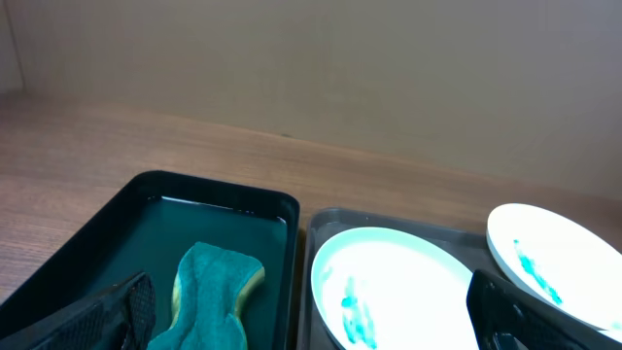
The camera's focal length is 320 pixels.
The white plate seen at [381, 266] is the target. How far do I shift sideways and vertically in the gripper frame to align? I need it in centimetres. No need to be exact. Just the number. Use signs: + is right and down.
[8, 18]
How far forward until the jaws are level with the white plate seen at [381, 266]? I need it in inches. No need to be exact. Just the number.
8
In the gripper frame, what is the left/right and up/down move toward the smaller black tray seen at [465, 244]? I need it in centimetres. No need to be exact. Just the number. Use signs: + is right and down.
[21, 20]
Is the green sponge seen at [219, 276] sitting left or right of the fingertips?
left
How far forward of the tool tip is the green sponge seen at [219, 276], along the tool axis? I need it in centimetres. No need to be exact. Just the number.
13
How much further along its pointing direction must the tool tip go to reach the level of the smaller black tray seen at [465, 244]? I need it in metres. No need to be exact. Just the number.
0.27
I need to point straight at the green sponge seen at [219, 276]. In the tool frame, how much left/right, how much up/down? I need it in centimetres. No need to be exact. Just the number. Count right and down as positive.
[-8, 12]
